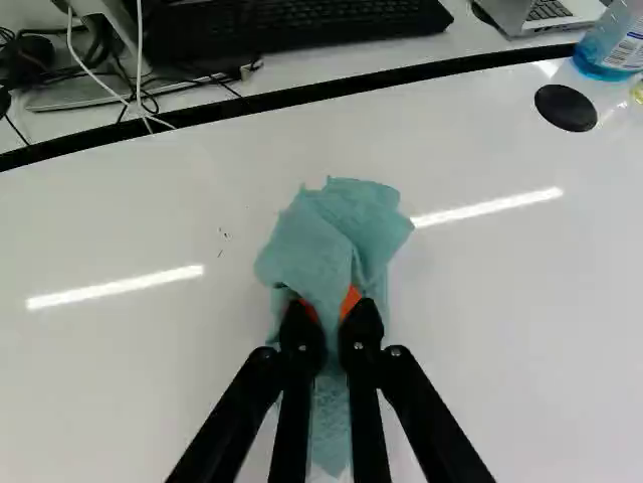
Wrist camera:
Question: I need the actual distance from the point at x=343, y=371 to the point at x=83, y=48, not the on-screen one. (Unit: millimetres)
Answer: 576mm

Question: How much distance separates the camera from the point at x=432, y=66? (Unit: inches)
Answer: 13.9in

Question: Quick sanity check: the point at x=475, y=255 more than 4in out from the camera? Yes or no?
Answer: yes

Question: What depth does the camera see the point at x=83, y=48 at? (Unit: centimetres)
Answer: 34.3cm

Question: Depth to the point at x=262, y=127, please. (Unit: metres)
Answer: 0.316m

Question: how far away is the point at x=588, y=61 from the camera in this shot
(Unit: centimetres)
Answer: 33.7cm

